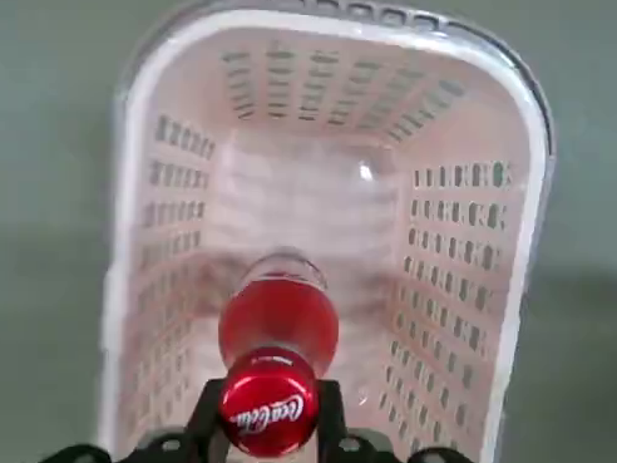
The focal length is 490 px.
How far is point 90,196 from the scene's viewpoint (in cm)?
38.0

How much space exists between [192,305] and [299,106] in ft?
0.55

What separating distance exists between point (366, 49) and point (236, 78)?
0.08 meters

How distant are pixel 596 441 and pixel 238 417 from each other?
42.8 cm

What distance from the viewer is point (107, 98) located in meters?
0.38

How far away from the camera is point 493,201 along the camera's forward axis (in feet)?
0.84

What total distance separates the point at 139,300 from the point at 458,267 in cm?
18.2

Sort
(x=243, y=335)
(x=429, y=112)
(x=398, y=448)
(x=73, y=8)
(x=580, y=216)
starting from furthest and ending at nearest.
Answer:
(x=580, y=216) → (x=73, y=8) → (x=398, y=448) → (x=429, y=112) → (x=243, y=335)

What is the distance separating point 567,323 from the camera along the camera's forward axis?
418 mm

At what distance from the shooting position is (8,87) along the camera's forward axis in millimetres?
369

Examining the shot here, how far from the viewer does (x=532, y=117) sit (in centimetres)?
22.1

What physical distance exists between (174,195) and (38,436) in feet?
0.86

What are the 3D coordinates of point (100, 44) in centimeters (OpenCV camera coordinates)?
(-15.9, -14.3, 37.2)

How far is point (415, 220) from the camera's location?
36.5 centimetres

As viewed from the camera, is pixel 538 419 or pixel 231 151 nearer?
pixel 231 151

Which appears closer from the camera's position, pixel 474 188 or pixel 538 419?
pixel 474 188

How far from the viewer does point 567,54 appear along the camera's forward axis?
39.8cm

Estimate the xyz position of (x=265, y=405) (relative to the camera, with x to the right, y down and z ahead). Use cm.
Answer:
(-1.2, 4.8, 13.3)

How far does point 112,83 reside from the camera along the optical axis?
375 mm

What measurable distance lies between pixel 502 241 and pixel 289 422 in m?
0.16

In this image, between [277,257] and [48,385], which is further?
[48,385]

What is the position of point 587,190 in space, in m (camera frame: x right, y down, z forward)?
(0.233, -0.034, 0.408)

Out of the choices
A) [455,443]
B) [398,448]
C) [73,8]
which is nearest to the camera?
[455,443]
